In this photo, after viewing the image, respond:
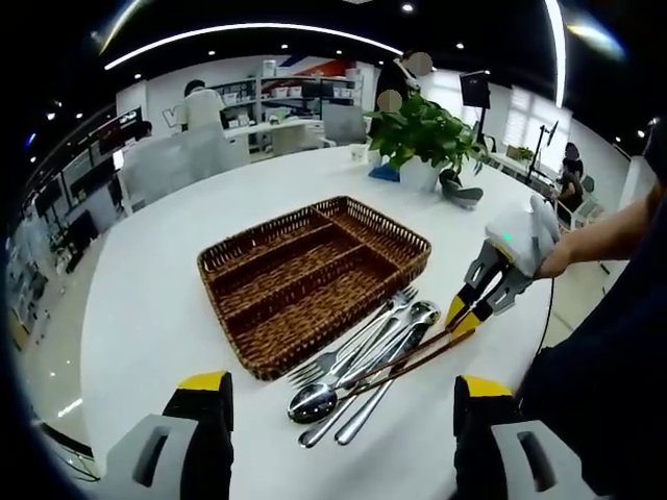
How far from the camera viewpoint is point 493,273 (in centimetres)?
23.8

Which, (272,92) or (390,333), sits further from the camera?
(272,92)

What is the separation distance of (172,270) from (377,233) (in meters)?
0.45

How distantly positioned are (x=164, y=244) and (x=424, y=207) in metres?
0.72

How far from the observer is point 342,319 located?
267 millimetres

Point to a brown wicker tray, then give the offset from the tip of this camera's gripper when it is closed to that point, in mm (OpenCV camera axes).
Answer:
[312,281], offset (-47, -33, 196)

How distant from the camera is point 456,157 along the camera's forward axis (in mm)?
524

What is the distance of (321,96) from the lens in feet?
8.30

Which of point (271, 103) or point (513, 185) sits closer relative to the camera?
point (513, 185)

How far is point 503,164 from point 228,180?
3111 millimetres

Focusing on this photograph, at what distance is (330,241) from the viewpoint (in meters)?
0.42

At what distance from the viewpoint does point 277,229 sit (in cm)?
41.9

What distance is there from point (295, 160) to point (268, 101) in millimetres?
3473

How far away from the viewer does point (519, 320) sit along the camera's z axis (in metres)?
0.31

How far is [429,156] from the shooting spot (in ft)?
1.80

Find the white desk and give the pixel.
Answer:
(156, 302)

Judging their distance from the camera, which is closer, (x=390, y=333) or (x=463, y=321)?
(x=463, y=321)

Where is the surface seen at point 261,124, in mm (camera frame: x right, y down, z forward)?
(-1171, -2015, 2388)

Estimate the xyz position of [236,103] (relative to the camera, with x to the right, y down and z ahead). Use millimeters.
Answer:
(-1893, -2875, 2622)
